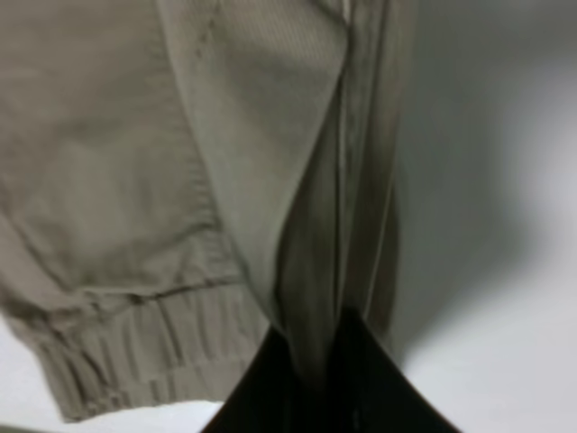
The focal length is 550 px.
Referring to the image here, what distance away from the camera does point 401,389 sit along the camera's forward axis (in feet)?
0.295

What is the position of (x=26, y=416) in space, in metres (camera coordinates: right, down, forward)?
(-0.150, 0.111, 0.311)

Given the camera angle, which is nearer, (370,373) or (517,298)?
(370,373)

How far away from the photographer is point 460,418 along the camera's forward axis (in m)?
0.277

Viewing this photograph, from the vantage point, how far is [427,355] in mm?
273

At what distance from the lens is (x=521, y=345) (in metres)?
0.266

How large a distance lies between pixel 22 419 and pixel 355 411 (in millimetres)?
286

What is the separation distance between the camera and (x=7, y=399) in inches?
12.31

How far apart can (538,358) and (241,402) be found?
0.730ft

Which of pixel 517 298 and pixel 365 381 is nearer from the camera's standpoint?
pixel 365 381

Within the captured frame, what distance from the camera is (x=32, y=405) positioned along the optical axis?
0.309 meters

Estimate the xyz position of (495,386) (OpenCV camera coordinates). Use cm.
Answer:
(9.9, 8.2, 27.1)

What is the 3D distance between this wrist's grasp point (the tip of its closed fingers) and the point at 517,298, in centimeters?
17.2

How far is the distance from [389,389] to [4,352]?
0.927ft

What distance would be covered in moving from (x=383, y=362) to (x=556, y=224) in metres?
0.189

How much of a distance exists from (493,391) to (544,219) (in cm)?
8.8

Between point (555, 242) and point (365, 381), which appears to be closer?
point (365, 381)

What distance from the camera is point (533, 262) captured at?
25.8 centimetres

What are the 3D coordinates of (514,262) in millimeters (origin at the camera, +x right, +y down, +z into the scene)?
(104, 20, 258)

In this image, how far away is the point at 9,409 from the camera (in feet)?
1.025

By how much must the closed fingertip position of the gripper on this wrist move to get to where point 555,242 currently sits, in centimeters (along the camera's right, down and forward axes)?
(11.8, -2.0, 13.1)

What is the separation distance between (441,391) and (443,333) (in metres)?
0.031

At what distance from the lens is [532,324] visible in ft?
0.864

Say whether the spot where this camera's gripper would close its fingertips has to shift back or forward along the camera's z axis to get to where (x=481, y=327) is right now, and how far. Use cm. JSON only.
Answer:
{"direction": "forward", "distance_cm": 14.3}
